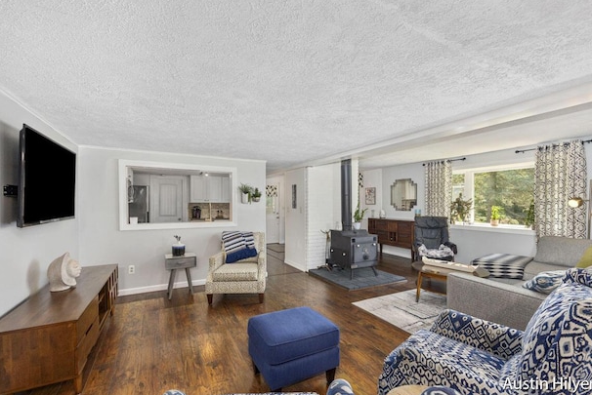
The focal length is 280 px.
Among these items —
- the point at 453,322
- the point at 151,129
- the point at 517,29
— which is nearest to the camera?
the point at 517,29

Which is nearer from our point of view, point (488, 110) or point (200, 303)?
point (488, 110)

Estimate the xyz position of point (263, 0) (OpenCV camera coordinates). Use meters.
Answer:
(-0.13, -0.76, 1.05)

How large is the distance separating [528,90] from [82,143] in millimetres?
4739

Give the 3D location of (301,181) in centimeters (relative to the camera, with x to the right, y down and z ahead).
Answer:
(11, -32, 559)

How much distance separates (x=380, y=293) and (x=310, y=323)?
229 cm

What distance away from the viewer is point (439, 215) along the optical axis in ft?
18.8

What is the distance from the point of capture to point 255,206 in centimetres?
492

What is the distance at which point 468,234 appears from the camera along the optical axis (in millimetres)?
5412

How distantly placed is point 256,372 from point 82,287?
5.70 ft

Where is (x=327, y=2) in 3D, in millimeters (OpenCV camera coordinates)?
(123, -759, 1063)

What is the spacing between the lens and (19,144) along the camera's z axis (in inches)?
81.7

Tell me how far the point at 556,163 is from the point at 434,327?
152 inches

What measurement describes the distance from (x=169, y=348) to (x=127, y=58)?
7.80 ft

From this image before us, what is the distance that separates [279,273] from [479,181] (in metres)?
4.31

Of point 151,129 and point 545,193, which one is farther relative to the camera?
point 545,193

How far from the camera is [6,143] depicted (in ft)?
6.35

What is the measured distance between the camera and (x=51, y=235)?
2745mm

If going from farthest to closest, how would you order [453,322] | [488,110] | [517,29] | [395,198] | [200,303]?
[395,198], [200,303], [488,110], [453,322], [517,29]

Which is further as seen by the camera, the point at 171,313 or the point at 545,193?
the point at 545,193

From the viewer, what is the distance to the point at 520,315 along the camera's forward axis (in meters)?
1.92

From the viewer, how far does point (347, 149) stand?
4017 millimetres

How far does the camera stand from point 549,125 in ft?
10.5
